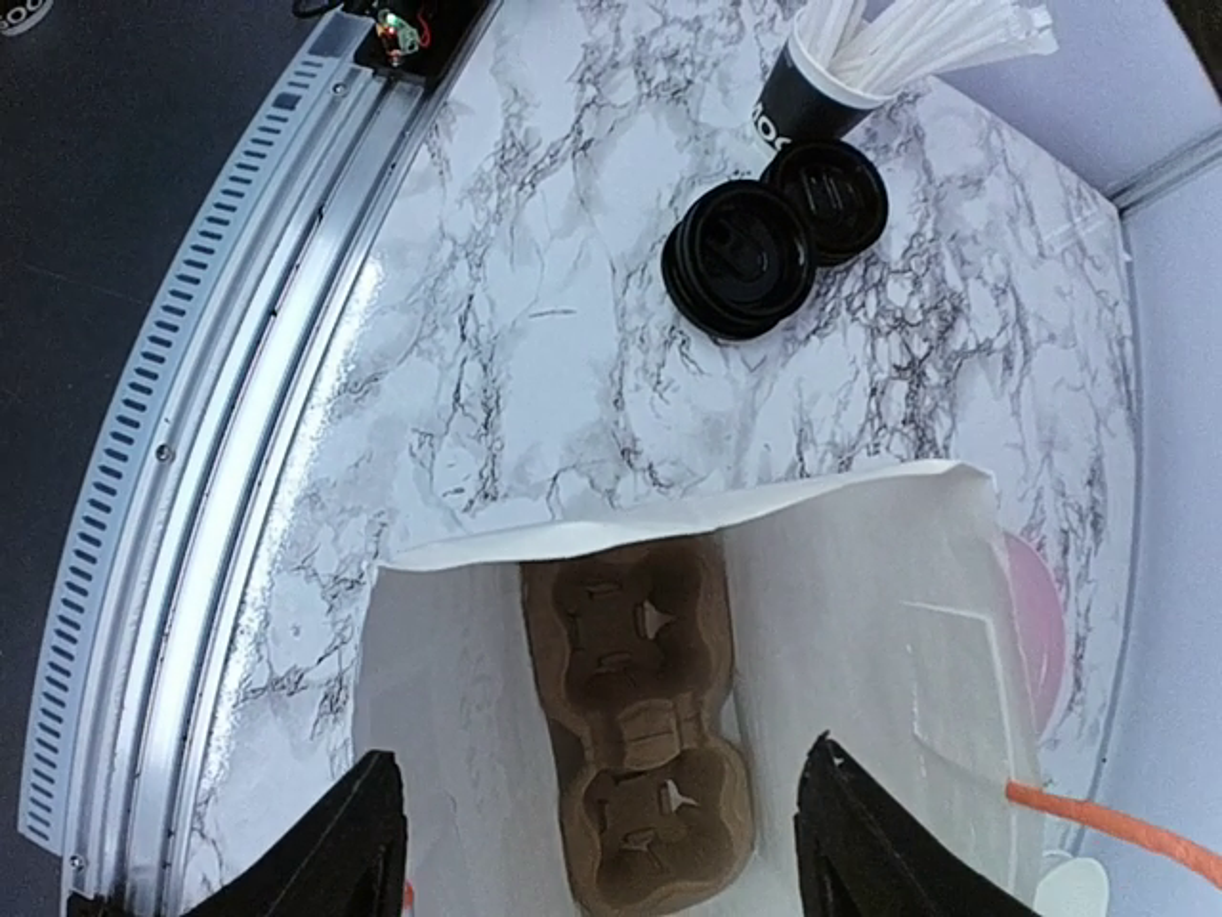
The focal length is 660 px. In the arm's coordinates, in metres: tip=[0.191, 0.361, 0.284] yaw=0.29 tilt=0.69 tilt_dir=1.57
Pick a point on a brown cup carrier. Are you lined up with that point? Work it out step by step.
Brown cup carrier: pixel (625, 621)
Where the gripper would land if lowered straight down: (483, 644)
Offset right in the picture ~ 0.078 m
Offset up in the picture ~ 0.013 m
Picture right, in the arm's axes = (cos(yaw), sin(yaw)) = (cos(0.29), sin(0.29)) = (0.958, 0.286)
Picture up, in the arm's axes = (-sin(yaw), cos(yaw)) = (-0.286, 0.958)
Move = offset right * picture right + offset up * picture up = 0.078 * (0.958, 0.286) + 0.013 * (-0.286, 0.958) = (0.071, 0.035) m
Goal = tip + move = (0.191, 0.361) + (0.071, 0.035) = (0.262, 0.396) m
Distance to move = sqrt(0.071**2 + 0.035**2) = 0.079 m
Lined up (within 0.02 m)? 0.079 >= 0.02, so no
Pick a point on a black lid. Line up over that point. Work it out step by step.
Black lid: pixel (736, 256)
Where the gripper would land if lowered straight down: (483, 644)
Offset right in the picture ~ 0.145 m
Offset up in the picture ~ 0.229 m
Picture right, in the arm's axes = (cos(yaw), sin(yaw)) = (cos(0.29), sin(0.29)) = (0.958, 0.286)
Picture up, in the arm's axes = (-sin(yaw), cos(yaw)) = (-0.286, 0.958)
Move = offset right * picture right + offset up * picture up = 0.145 * (0.958, 0.286) + 0.229 * (-0.286, 0.958) = (0.073, 0.261) m
Goal = tip + move = (0.191, 0.361) + (0.073, 0.261) = (0.264, 0.622) m
Distance to move = sqrt(0.073**2 + 0.261**2) = 0.271 m
Lined up already (within 0.02 m)? 0.271 >= 0.02, so no
